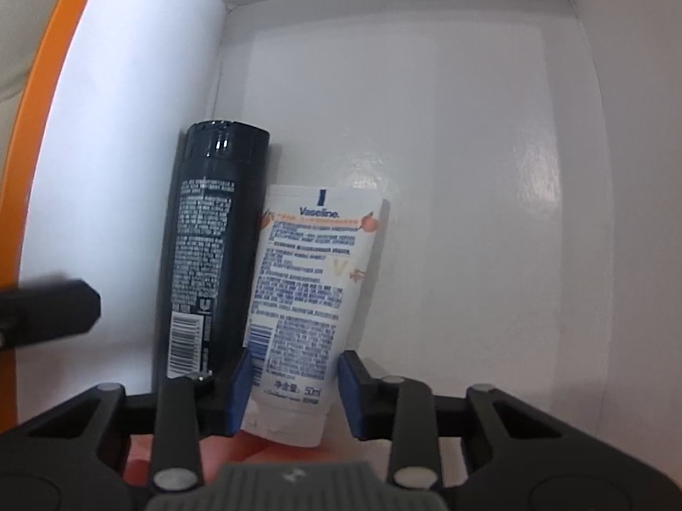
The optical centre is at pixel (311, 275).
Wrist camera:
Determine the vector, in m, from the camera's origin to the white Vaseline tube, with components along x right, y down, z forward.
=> (-0.001, 0.010, 0.153)
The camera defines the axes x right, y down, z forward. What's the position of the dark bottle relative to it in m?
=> (-0.039, -0.009, 0.156)
